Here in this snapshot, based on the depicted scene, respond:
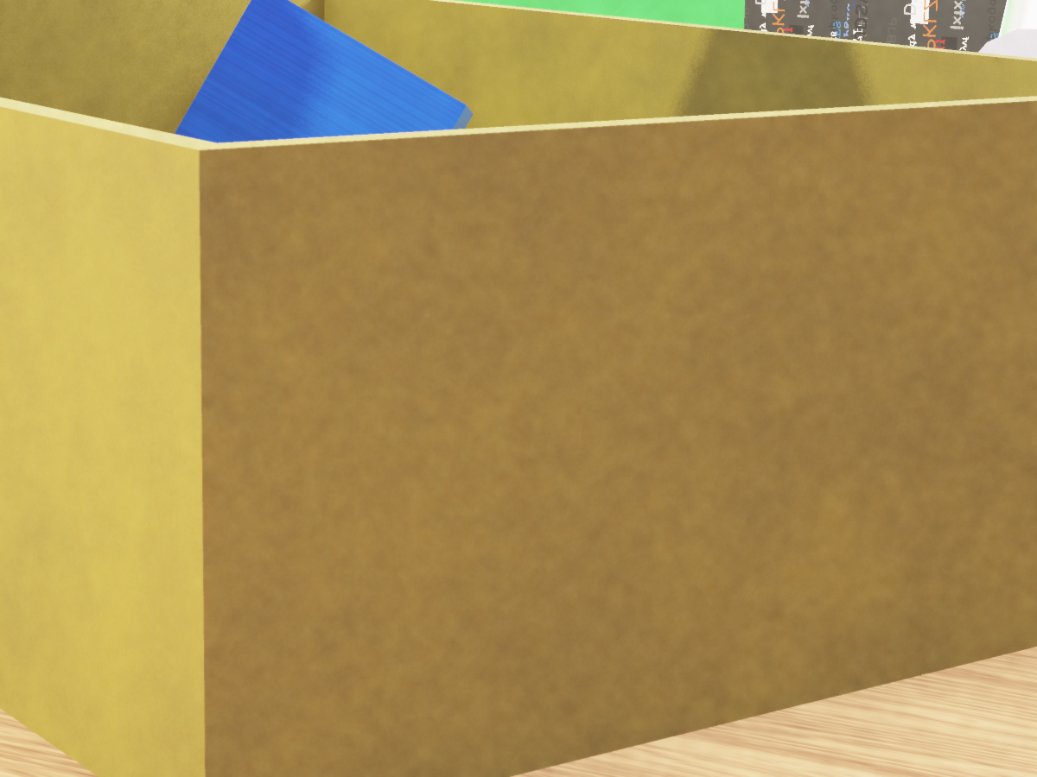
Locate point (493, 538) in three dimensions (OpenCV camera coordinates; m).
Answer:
(-0.006, 0.038, 0.616)

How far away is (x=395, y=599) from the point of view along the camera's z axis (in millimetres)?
602

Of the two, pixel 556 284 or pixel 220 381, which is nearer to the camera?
pixel 220 381

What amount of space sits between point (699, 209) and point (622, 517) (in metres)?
0.084

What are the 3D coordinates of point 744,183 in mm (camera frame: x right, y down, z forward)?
(60, -55, 644)

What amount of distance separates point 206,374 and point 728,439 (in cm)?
16.4

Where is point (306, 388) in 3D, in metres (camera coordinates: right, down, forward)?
(-0.051, 0.000, 0.575)

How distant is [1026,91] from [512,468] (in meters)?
0.329

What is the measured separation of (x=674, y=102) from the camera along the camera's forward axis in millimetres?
1018

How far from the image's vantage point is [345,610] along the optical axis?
0.593 metres

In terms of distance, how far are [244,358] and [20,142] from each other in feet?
0.348

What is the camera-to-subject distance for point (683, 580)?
657 mm

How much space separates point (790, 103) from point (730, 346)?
0.328 meters

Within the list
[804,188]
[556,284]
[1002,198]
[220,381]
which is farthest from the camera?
[1002,198]

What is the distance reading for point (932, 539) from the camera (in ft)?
2.337

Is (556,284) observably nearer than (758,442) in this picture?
Yes

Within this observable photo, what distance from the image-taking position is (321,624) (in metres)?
0.590

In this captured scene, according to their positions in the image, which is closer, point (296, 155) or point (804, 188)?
point (296, 155)

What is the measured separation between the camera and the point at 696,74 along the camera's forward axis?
1.005m

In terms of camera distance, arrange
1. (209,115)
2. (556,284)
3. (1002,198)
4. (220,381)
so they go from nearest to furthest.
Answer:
(220,381) < (556,284) < (1002,198) < (209,115)

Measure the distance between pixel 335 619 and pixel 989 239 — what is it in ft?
0.774

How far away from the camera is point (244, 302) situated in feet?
1.839

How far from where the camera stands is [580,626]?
639 mm
